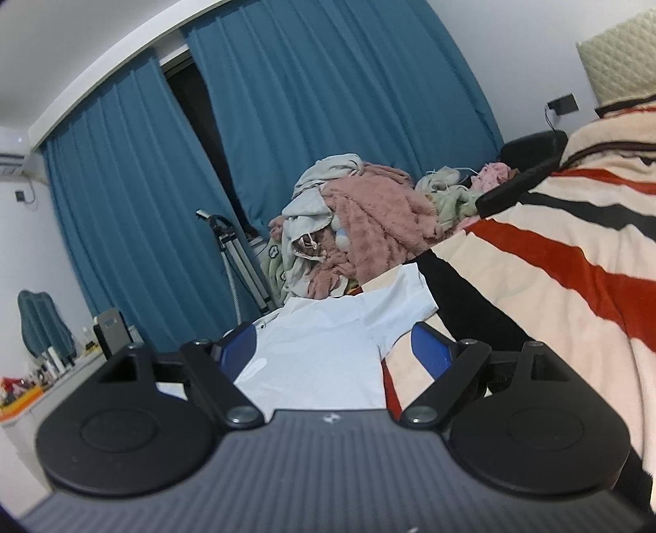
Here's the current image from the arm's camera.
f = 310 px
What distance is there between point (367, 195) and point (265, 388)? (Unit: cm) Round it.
Between point (367, 195) and point (265, 388), the distance is 89 centimetres.
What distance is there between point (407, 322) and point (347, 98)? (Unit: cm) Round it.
Between point (407, 322) and point (347, 98), the distance is 147 centimetres.
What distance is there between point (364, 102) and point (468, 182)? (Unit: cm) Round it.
Between point (364, 102) and point (468, 182), the distance is 73 centimetres.
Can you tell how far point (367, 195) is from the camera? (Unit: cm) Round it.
From where the picture was taken, point (367, 195) is about 120 centimetres away.
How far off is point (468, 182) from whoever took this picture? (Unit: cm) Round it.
Seen from the camera, point (468, 182) lies at a depth of 146 centimetres.
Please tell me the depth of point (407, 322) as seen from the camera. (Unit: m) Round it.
Seen from the camera, point (407, 322) lies at a depth of 0.52 metres.
